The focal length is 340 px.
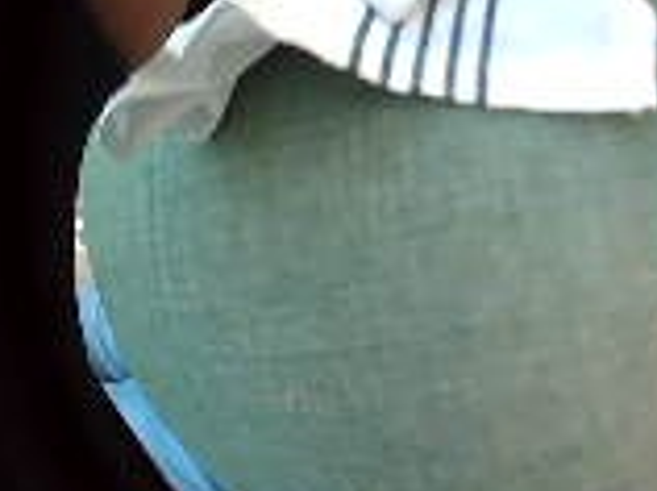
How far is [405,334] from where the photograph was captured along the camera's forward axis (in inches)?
5.31

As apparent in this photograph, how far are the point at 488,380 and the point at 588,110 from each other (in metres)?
0.112

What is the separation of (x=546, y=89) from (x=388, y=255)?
3.46 inches

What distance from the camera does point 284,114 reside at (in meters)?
0.165

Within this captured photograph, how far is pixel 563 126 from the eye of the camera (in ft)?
0.314

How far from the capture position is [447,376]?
128mm

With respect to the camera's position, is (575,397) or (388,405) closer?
(575,397)

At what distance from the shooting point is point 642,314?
8.6 cm

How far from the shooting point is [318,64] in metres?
0.154

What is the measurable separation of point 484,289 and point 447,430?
67mm

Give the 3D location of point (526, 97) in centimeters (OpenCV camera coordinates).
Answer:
(6.7, -5.3, 9.9)

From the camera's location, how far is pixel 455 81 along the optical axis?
0.367ft

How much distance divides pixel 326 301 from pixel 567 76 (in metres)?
0.133

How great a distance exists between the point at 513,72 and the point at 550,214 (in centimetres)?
5.5

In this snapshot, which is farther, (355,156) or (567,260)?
(355,156)

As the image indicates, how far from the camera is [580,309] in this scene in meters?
0.099

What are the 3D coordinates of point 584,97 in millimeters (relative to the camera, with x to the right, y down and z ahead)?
(85, -51, 85)

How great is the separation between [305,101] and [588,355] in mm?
160

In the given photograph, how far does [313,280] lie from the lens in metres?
0.156

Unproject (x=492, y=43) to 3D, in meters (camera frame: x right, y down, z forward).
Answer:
(0.054, -0.074, 0.101)

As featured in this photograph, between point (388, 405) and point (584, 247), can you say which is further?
point (388, 405)
